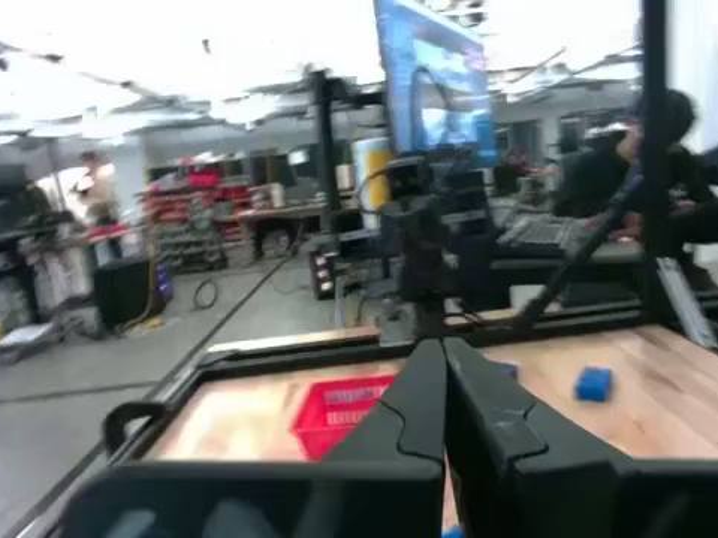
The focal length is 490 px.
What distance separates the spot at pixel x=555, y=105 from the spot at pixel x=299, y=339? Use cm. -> roughly 419.3 centimeters
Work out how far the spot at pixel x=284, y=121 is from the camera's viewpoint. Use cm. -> roughly 499.4 centimeters
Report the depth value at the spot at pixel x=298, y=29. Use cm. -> roughly 464.4 centimeters
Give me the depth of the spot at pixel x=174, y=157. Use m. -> roughly 5.047 meters
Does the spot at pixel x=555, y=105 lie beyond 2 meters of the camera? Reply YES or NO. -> YES
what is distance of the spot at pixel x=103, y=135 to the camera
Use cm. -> roughly 493.9 centimeters
